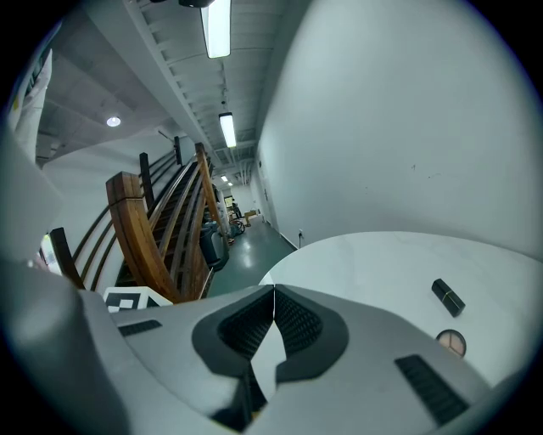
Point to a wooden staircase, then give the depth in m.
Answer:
(161, 228), 1.695 m

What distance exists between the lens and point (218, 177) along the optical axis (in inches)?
165.10

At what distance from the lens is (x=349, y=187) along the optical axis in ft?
2.210

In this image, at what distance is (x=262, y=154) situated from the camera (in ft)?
8.888

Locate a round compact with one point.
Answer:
(450, 342)

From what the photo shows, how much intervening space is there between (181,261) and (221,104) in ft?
8.077

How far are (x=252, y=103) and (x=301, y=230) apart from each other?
92.79 inches

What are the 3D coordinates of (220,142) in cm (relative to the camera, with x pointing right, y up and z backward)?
(-140.7, 202.3, -297.4)

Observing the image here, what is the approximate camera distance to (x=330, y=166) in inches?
31.20

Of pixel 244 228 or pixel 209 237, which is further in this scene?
pixel 244 228

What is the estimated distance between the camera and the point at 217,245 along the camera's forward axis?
2.019 meters

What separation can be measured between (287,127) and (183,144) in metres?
5.319

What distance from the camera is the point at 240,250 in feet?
8.744

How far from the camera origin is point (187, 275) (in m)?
1.174

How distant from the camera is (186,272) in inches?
46.03

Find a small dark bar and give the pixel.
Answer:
(447, 296)

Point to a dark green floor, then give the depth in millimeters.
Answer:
[254,242], 2933 millimeters

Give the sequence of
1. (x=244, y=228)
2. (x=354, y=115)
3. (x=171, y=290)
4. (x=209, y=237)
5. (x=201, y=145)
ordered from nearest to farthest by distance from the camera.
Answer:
(x=354, y=115), (x=171, y=290), (x=209, y=237), (x=201, y=145), (x=244, y=228)

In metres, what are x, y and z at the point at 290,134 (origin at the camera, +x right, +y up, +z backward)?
(0.183, 0.891, -1.216)

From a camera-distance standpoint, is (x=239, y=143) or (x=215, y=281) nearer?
(x=215, y=281)

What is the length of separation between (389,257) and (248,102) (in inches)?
107.95
